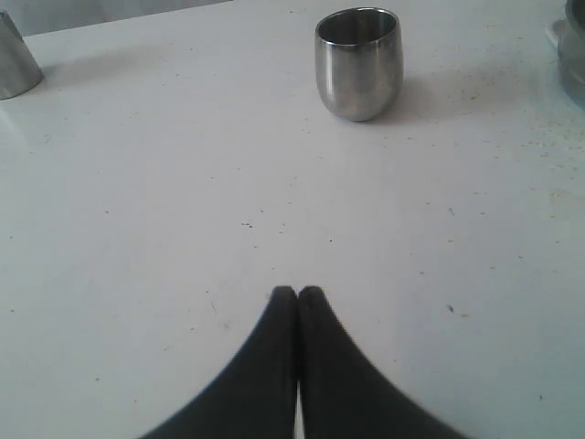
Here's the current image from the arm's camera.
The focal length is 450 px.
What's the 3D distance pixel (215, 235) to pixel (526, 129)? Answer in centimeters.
Straight line: 29.5 centimeters.

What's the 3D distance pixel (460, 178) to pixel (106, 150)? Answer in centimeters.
Straight line: 35.7 centimeters.

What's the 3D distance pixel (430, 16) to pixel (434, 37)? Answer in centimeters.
Straight line: 6.8 centimeters.

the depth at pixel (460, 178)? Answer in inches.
About 14.7 inches.

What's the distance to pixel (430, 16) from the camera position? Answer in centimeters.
62.2 centimeters.

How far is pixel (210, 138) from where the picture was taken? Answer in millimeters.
I'd estimate 474 millimeters.

